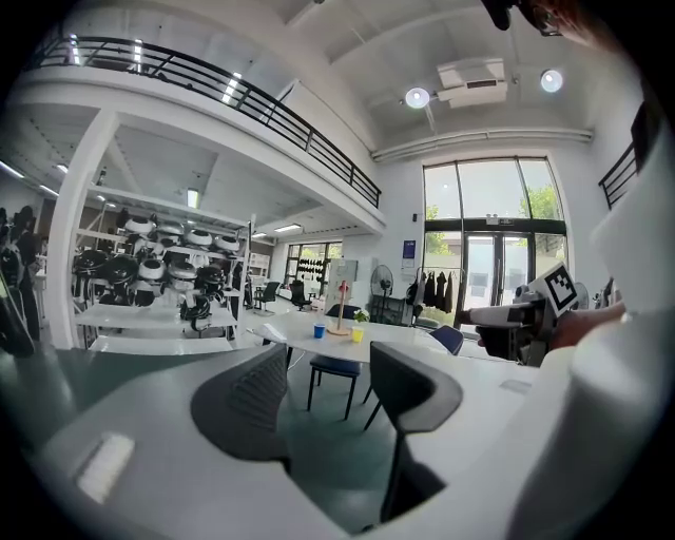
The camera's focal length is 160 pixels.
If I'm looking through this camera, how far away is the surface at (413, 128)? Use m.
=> 3.610 meters
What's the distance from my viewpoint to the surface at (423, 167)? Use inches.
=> 151.9 inches
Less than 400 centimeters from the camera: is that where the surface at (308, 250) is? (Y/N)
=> N
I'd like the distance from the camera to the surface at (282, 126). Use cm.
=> 198.5 centimeters
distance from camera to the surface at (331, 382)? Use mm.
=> 1429 millimeters
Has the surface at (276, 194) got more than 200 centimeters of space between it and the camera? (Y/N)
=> Y
